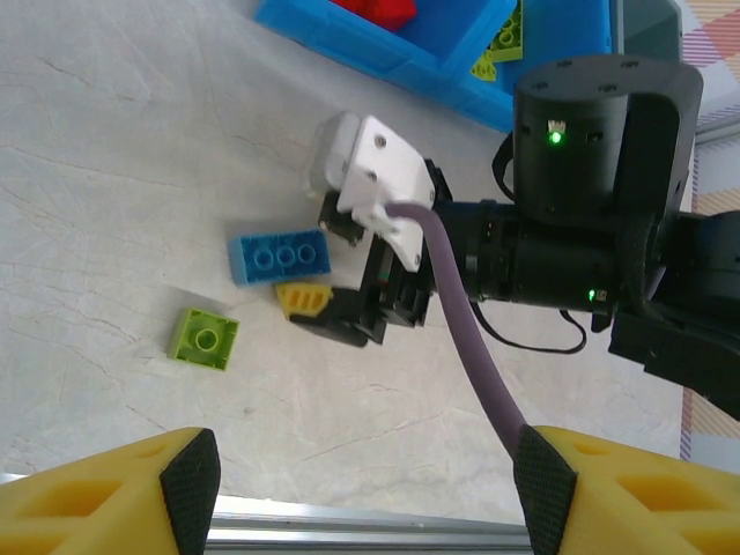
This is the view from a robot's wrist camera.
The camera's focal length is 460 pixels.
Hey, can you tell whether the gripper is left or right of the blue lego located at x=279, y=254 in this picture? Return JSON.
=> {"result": "right"}
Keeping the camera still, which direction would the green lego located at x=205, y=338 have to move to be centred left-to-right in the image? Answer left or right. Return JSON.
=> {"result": "right"}
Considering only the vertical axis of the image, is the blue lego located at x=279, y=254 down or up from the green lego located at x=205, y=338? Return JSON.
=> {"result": "up"}
